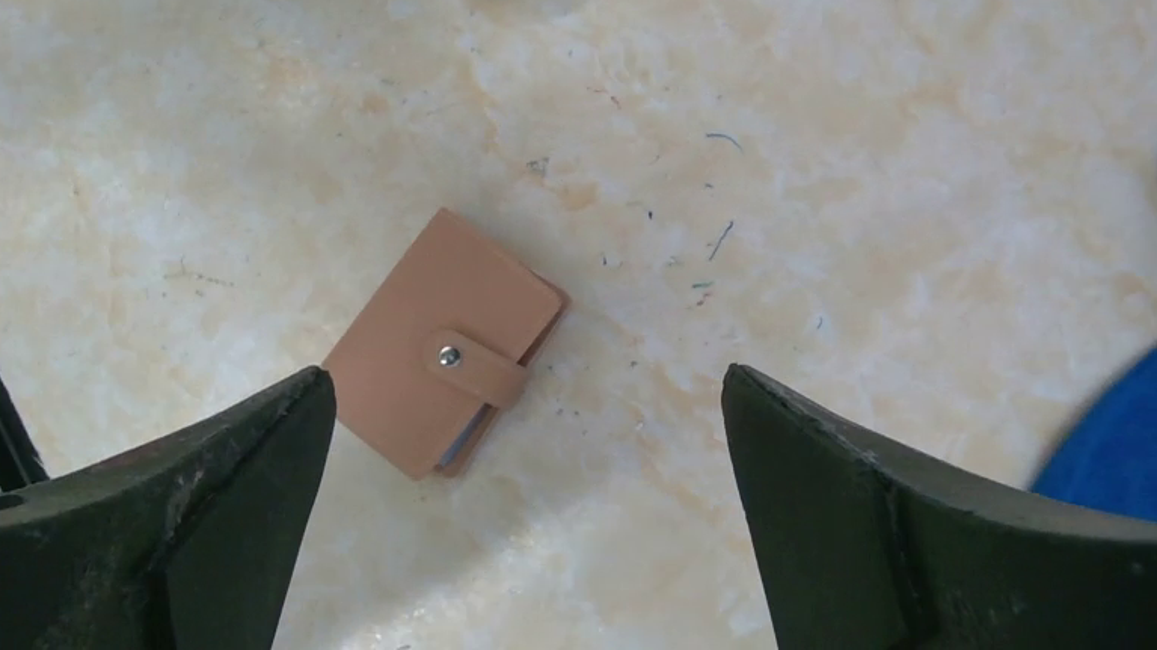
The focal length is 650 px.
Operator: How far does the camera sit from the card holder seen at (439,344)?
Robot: 0.286 metres
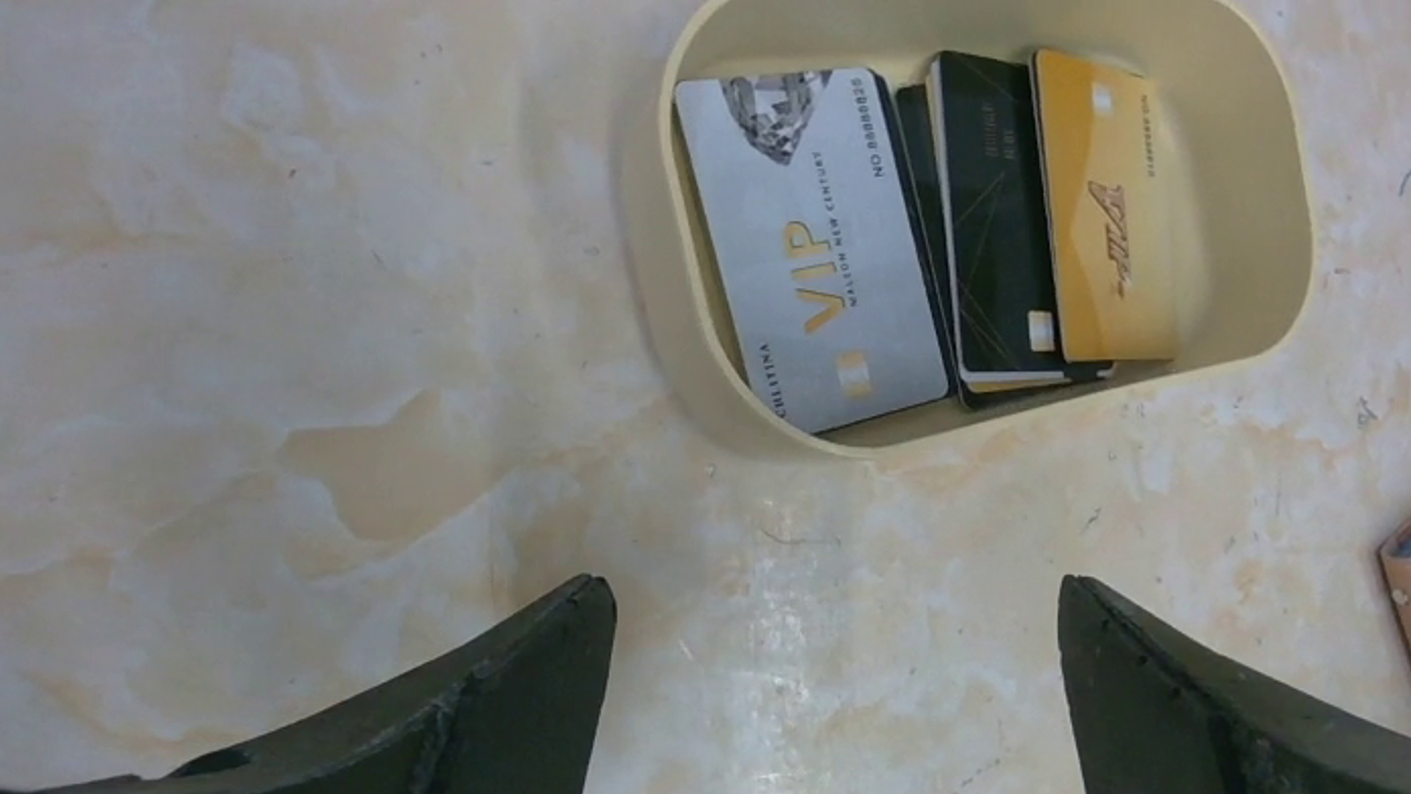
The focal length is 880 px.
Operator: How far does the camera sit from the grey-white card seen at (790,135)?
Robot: 0.212 metres
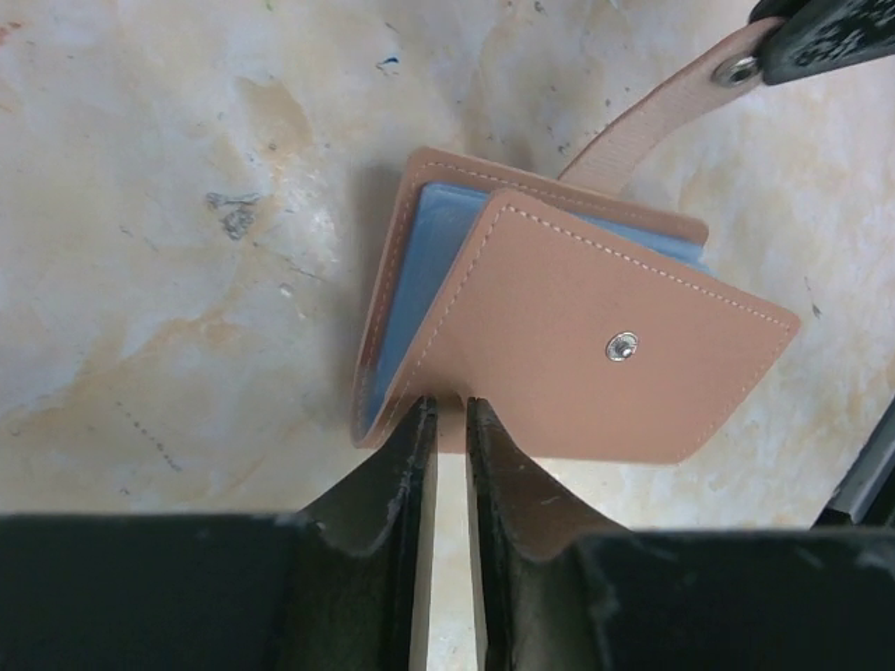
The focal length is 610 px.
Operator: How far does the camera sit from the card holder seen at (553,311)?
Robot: 0.144 metres
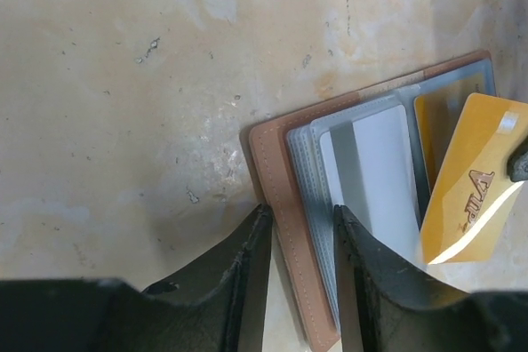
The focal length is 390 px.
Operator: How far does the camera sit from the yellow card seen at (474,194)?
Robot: 0.182 metres
